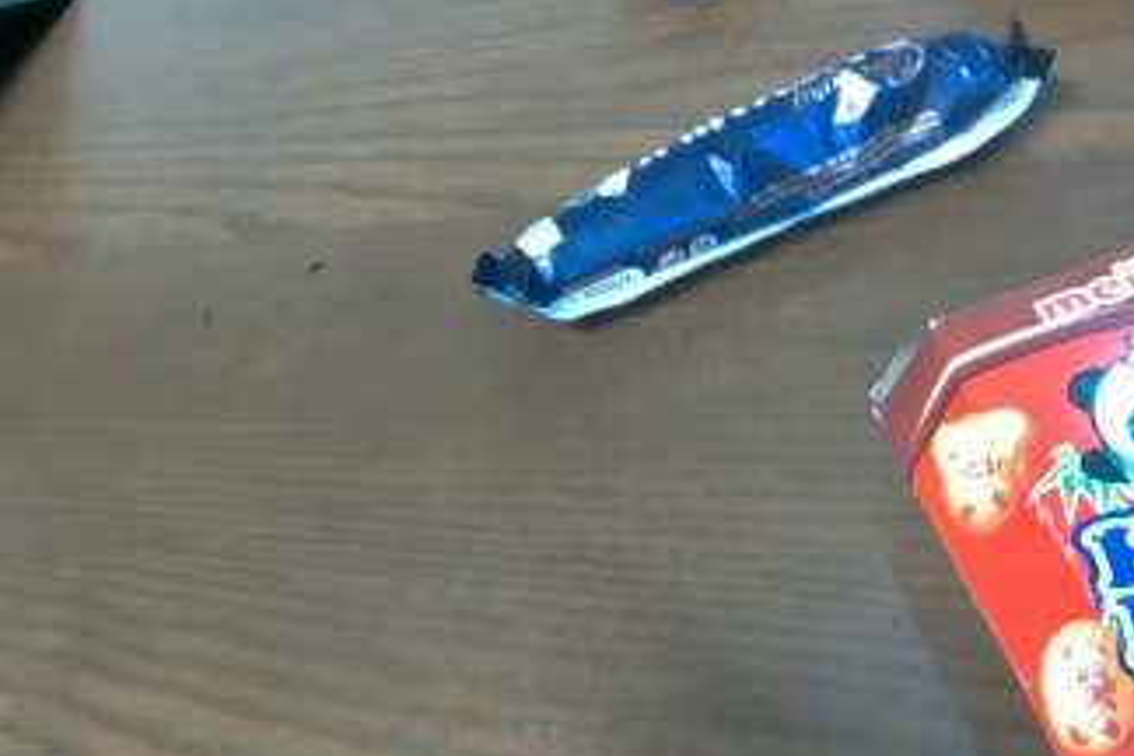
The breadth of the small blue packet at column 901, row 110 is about three centimetres.
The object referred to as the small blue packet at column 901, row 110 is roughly fifteen centimetres long.
